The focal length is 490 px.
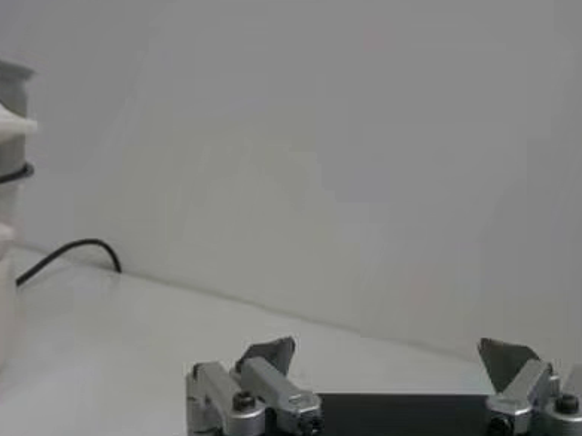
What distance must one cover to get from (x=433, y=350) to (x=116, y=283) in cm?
38.0

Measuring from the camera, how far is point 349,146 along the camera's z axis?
1.713 feet

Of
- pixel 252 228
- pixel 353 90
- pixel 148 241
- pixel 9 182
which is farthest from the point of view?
pixel 148 241

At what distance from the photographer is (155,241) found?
63.2 cm

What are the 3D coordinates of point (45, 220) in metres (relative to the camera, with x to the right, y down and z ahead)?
(-0.317, 0.005, 0.692)

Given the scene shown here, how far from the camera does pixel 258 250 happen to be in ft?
1.905

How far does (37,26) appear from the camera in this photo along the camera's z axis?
26.06 inches

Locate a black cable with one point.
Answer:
(85,241)

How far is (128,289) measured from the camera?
0.602 m

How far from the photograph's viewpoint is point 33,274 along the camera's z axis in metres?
0.570

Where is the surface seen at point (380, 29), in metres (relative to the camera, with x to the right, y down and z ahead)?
(0.092, -0.193, 0.494)

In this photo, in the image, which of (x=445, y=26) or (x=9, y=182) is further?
(x=445, y=26)

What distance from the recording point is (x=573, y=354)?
18.18 inches

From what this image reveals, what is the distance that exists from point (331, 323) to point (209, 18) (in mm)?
370

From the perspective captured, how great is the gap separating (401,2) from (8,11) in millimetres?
501

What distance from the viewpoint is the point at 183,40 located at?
585mm

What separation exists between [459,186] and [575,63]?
158 millimetres

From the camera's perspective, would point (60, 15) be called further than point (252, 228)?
Yes
